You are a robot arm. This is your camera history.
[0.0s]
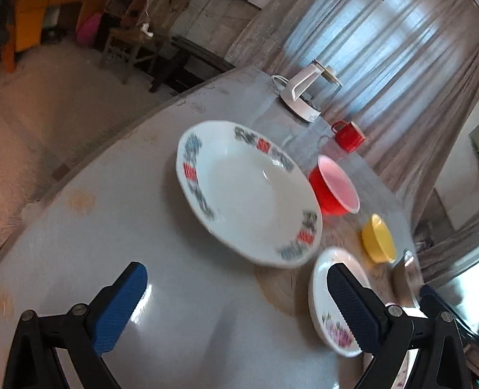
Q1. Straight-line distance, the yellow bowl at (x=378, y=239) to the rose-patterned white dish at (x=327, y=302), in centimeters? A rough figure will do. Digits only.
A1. 19

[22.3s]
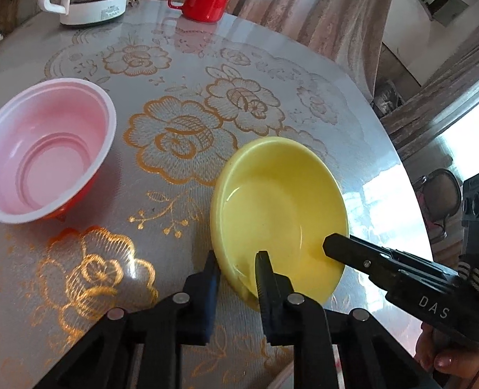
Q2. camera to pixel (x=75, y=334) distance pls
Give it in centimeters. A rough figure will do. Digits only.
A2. 9

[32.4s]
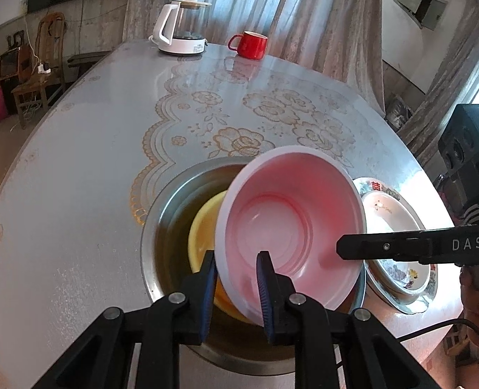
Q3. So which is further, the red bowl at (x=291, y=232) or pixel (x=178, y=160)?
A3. pixel (x=178, y=160)

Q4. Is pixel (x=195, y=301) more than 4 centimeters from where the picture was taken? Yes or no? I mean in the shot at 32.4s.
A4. Yes

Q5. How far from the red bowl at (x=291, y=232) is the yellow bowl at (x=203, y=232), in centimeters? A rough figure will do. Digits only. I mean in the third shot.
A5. 7

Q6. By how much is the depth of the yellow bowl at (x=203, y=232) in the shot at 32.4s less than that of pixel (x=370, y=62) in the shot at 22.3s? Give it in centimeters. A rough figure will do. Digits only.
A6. 118

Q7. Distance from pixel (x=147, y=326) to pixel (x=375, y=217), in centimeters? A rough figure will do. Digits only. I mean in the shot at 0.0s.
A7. 47

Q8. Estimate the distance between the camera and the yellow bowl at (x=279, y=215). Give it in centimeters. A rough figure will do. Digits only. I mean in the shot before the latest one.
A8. 17

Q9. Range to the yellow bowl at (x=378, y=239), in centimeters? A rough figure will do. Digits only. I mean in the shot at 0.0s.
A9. 34

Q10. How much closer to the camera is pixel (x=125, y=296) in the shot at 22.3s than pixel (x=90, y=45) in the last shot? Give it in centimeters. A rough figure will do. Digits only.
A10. 112

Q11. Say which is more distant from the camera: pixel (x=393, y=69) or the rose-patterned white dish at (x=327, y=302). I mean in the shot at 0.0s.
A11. pixel (x=393, y=69)

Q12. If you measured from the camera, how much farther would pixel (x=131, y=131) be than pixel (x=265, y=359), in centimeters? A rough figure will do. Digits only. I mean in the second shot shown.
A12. 4

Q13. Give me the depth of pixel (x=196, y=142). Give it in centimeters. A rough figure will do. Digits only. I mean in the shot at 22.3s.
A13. 20

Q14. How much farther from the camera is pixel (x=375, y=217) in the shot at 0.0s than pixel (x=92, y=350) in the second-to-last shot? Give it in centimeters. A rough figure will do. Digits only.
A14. 36

